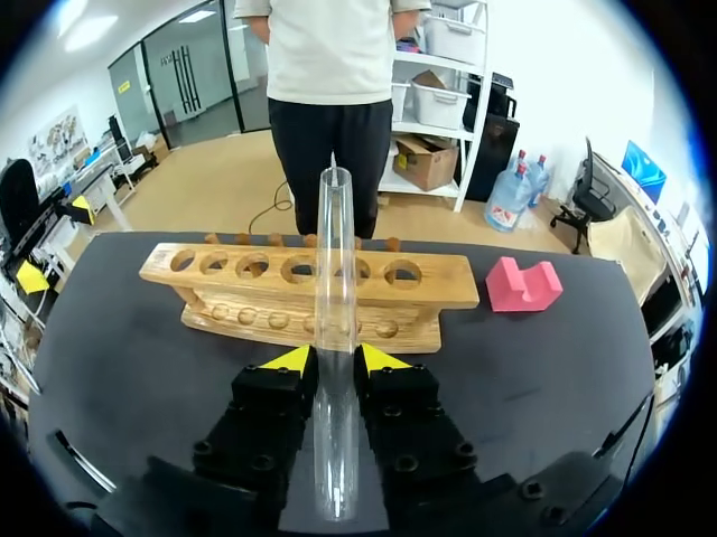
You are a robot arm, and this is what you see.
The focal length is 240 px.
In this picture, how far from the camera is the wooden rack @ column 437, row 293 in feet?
0.4 feet

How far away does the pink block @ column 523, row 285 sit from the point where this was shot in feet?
0.6 feet

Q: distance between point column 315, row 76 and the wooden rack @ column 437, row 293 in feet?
1.8 feet

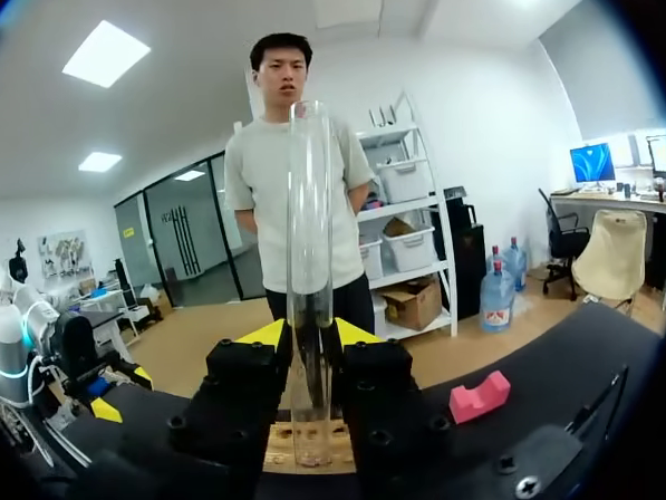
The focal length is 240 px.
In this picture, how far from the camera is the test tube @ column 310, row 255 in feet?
0.3 feet

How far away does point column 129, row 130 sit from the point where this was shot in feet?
6.2 feet

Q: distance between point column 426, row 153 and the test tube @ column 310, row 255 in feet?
4.6 feet

